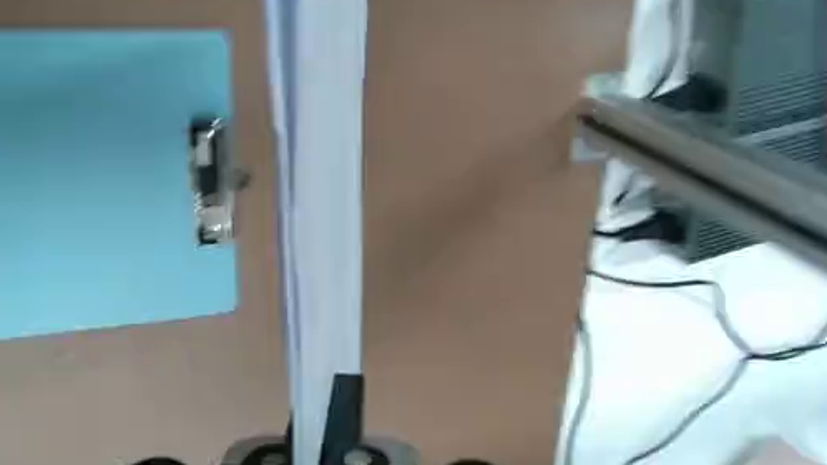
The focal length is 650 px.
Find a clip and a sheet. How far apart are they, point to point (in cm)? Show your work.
Clip: pixel (213, 205), depth ≈ 46.5 cm
Sheet: pixel (319, 143), depth ≈ 10.3 cm
Gap in the image plane ≈ 10.6 cm
Depth gap = 46.5 - 10.3 = 36.2 cm
Distance = sqrt(gap in the image plane^2 + depth gap^2) = sqrt(10.6^2 + 36.2^2) = 37.7 cm
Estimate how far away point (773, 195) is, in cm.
34.9
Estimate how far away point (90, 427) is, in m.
0.514
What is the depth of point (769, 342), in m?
0.732
